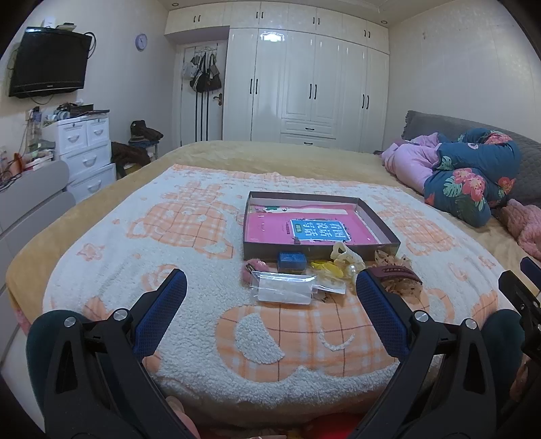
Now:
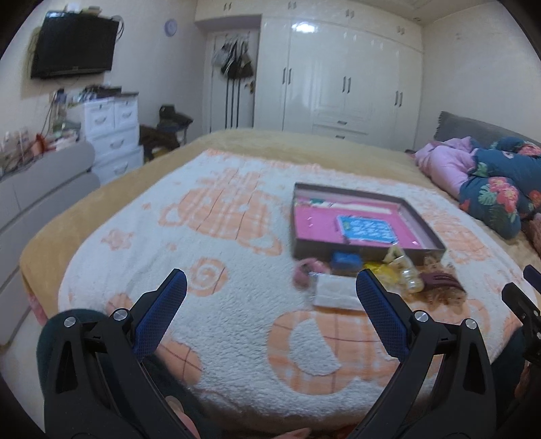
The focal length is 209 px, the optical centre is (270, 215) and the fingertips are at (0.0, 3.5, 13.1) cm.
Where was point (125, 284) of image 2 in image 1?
[97, 289]
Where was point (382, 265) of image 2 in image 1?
[328, 262]
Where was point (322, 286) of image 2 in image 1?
[265, 283]
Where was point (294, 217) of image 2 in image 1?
[247, 223]
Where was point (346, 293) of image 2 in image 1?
[290, 289]
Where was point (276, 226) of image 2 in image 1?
[230, 232]
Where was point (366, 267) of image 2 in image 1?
[312, 265]
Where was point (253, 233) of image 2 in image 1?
[208, 240]
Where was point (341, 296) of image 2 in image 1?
[285, 292]
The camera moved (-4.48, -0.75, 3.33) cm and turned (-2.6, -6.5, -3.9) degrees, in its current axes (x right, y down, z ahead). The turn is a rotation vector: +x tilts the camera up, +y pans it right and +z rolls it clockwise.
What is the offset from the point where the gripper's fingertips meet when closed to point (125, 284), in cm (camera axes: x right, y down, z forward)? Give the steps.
Match in image 1: (97, 289)
Lens distortion: too large to triangulate
Depth by eye ≈ 20.6 cm
Right of the camera ≈ -18.2 cm
Down from the camera ≈ 8.8 cm
Offset = (right, down, depth) - fingertips = (-18.2, 8.8, 20.6) - (0.0, 3.5, 13.1) = (-18.2, 5.3, 7.5) cm
Between the fingers? no
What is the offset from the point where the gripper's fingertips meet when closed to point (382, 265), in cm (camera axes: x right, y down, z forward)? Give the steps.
Match in image 1: (328, 262)
Lens distortion: too large to triangulate
Depth by eye ≈ 27.1 cm
Right of the camera ≈ 16.8 cm
Down from the camera ≈ 7.4 cm
Offset = (right, down, depth) - fingertips = (16.8, 7.4, 27.1) - (0.0, 3.5, 13.1) = (16.8, 3.9, 14.0) cm
Between the fingers? no
